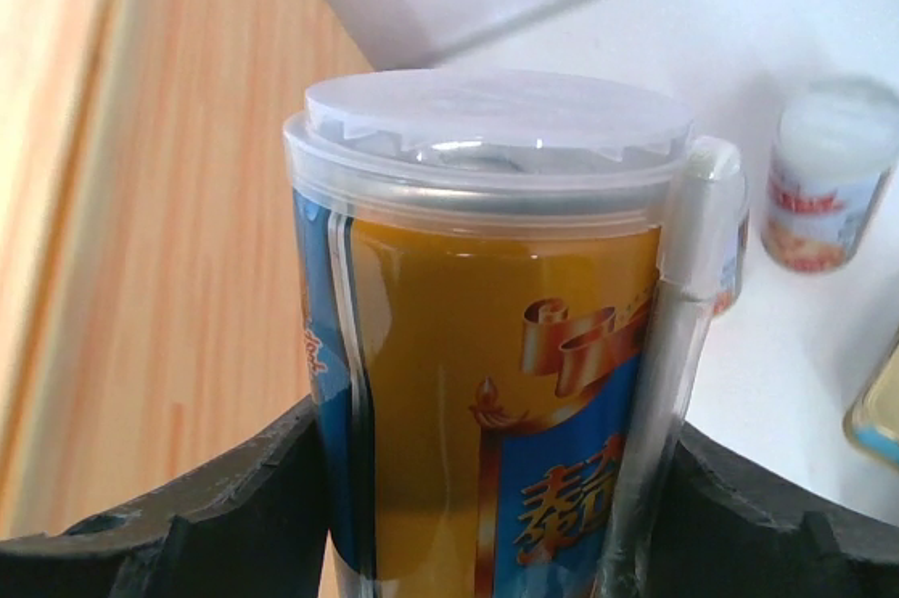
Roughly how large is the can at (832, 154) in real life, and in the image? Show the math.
Actual size ~ 12.5 cm
Endpoints: (783, 264), (867, 78)
Size in pixels = sqrt((867 - 783)**2 + (264 - 78)**2) = 204 px
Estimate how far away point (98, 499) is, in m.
0.180
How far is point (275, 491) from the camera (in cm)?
9.3
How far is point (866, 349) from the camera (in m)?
0.397
